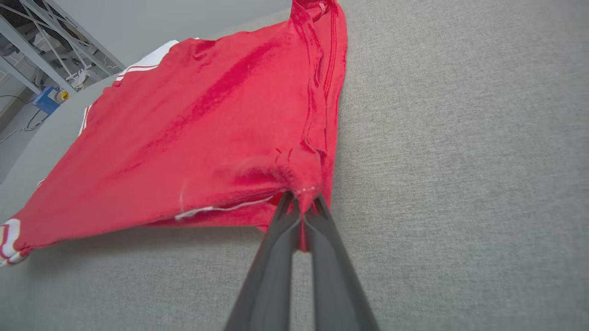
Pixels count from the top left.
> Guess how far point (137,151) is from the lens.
approximately 248 millimetres
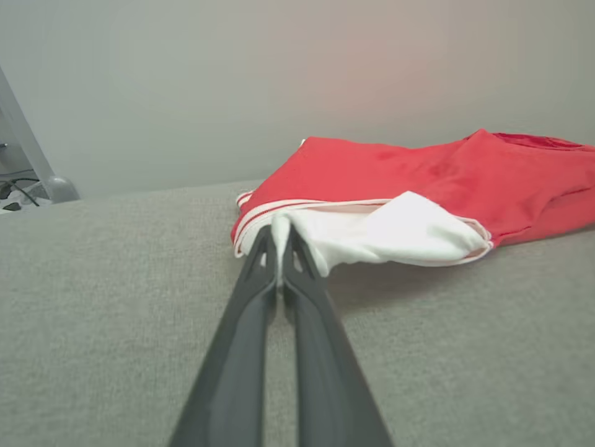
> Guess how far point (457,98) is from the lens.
approximately 474 millimetres
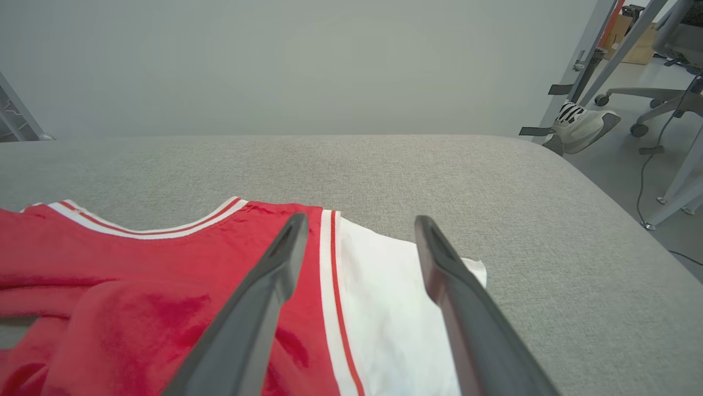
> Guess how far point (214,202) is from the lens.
approximately 242 millimetres
